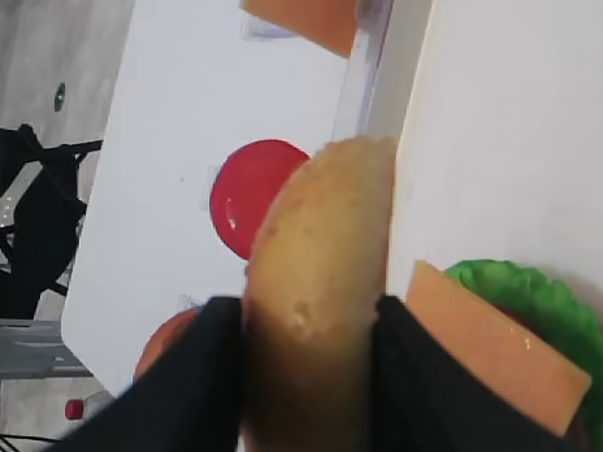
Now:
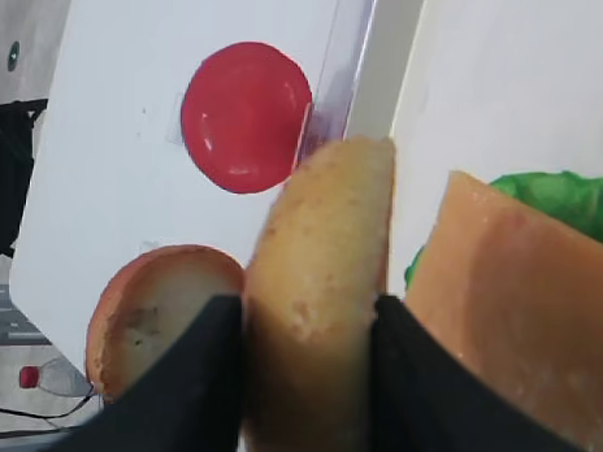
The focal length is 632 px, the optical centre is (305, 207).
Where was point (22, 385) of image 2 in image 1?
[68, 416]
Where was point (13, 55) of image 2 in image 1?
[60, 96]
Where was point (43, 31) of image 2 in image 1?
[88, 74]
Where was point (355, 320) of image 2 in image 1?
moved
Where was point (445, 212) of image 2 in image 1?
[411, 292]
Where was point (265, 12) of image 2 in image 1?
[283, 101]
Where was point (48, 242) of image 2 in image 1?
[96, 289]
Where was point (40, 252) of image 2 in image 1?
[89, 298]
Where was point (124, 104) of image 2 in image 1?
[163, 171]
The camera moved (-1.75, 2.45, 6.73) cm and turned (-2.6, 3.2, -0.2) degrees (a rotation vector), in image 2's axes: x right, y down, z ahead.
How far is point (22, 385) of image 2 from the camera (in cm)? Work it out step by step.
Match in image 1: (68, 416)
Lens distortion: small
Without the rotation = (68, 416) rotated by (2.6, -3.2, 0.2) degrees = (30, 388)
Shift in x = 30 - 22 = 8 px, too small to triangulate
Depth ≈ 90.5 cm
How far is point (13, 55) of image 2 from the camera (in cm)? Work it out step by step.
Match in image 1: (60, 96)
Lens distortion: small
Without the rotation = (60, 96) rotated by (2.6, -3.2, 0.2) degrees = (16, 62)
Shift in y = 62 - 55 = 7 px, too small to triangulate
Depth ≈ 344.1 cm
